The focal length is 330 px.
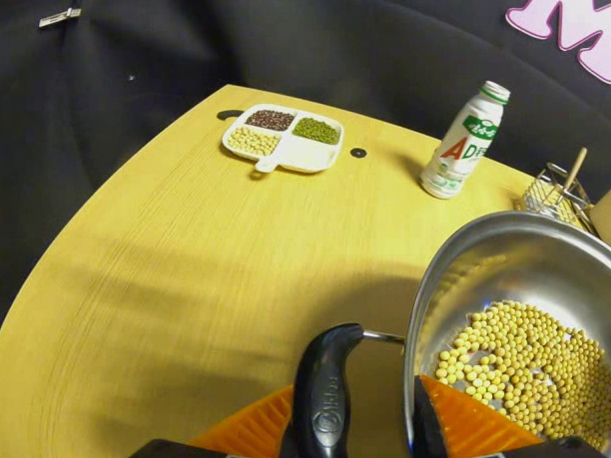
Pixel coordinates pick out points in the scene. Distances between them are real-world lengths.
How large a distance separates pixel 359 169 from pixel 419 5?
41.6 centimetres

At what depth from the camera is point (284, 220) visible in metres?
0.347

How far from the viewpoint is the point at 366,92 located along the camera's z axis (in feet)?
2.003

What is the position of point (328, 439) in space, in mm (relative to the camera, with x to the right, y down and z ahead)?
(4, 76, 82)

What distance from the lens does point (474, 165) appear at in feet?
1.288

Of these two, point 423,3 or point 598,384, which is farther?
point 423,3

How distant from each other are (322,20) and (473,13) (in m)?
0.303

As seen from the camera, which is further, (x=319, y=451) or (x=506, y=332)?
(x=506, y=332)

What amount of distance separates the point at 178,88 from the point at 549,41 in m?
0.825

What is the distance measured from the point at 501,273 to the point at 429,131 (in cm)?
56.2

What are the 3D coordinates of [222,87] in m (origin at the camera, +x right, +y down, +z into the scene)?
(-0.188, -0.337, 0.602)

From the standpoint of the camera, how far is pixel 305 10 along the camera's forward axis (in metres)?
0.480

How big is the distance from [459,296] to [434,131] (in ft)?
1.939

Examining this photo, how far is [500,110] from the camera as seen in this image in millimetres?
325

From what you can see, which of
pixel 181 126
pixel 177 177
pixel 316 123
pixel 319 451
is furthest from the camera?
pixel 316 123

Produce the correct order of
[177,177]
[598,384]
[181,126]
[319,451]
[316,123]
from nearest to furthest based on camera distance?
[319,451]
[598,384]
[177,177]
[181,126]
[316,123]

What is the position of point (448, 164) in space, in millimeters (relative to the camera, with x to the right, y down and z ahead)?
(193, -103, 397)

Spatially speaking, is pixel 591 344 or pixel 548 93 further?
pixel 548 93

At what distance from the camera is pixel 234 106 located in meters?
0.513

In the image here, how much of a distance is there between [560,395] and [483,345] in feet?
0.279

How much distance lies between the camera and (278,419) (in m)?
0.096

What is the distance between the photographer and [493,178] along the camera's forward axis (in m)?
0.536

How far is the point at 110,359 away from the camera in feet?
0.658
